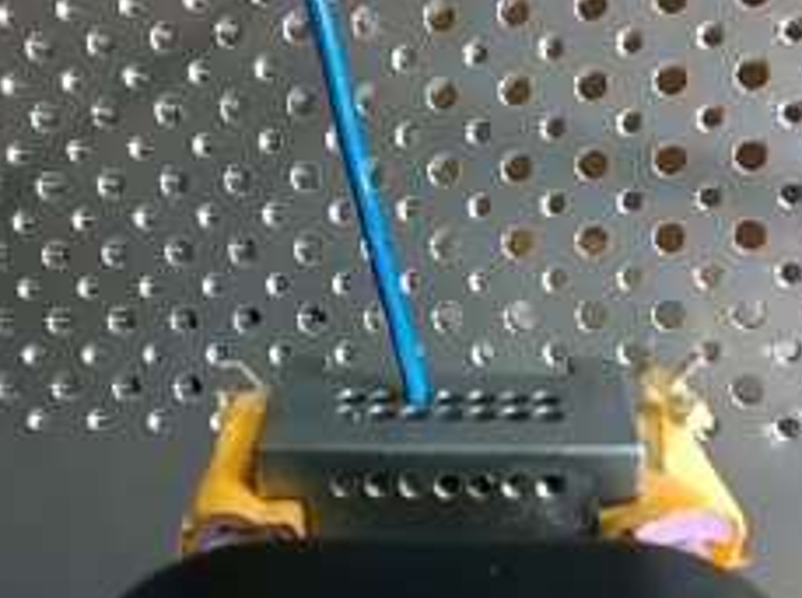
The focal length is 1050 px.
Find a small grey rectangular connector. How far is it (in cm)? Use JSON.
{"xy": [495, 463], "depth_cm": 11.9}
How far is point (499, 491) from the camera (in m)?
0.121
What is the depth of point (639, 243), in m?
0.277
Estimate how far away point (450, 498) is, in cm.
12.2
